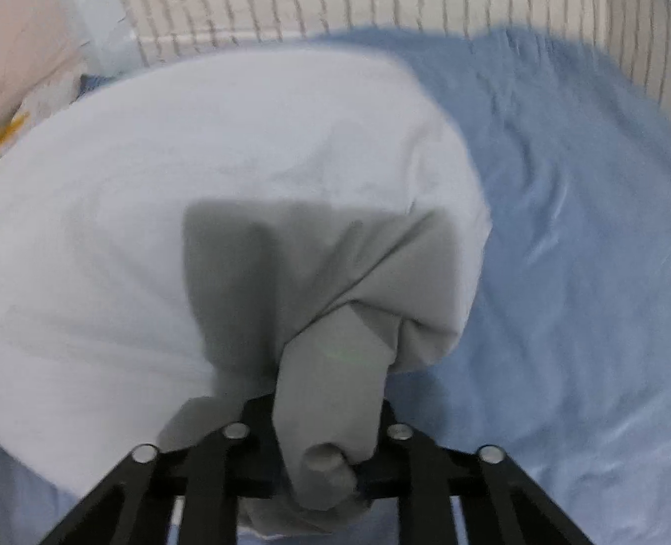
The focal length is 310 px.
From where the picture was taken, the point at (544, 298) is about eight inches away.
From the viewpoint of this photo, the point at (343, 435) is three inches away.
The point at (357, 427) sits three inches from the camera.
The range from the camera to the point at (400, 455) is three inches.
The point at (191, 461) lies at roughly two inches from the camera.
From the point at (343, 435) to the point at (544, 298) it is eight inches.
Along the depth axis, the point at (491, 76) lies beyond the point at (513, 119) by four inches.
